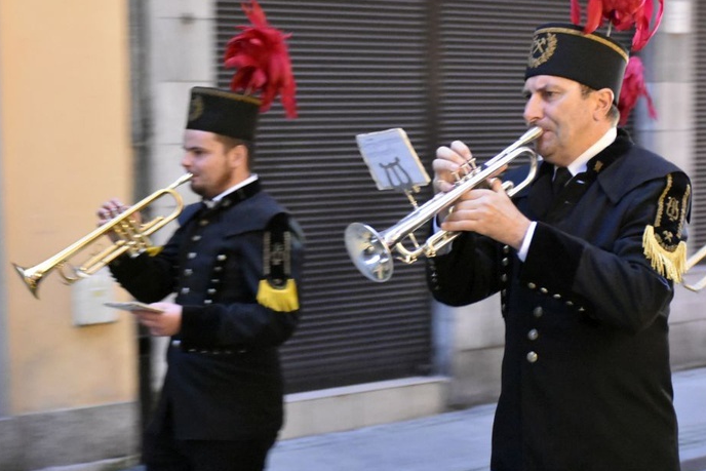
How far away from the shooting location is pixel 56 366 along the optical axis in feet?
19.2

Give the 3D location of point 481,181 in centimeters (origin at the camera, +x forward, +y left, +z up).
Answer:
(295, -33, 14)

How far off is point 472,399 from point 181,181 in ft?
13.6

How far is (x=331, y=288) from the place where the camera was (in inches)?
280

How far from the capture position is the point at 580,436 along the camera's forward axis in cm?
302

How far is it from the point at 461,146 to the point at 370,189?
427cm

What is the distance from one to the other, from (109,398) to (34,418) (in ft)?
1.41

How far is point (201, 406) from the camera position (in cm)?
369

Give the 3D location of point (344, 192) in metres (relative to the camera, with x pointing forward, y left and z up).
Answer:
(7.13, 0.05, 0.27)

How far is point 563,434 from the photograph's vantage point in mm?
3037

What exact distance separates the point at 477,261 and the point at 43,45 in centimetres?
326

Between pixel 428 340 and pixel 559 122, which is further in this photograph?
pixel 428 340

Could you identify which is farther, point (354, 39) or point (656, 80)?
point (656, 80)

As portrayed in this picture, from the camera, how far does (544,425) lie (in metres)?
3.06

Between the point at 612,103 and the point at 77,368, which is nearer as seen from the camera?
the point at 612,103

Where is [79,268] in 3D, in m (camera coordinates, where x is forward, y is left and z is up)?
(4.15, 1.00, -0.12)

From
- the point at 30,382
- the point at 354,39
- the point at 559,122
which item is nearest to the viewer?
the point at 559,122

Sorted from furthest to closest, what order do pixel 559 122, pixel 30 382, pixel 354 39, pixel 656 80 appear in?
pixel 656 80, pixel 354 39, pixel 30 382, pixel 559 122

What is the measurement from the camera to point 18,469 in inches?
227

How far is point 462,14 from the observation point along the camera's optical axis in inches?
301

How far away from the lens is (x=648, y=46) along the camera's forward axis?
29.1ft

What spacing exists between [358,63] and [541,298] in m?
4.24

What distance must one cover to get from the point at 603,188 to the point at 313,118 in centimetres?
408
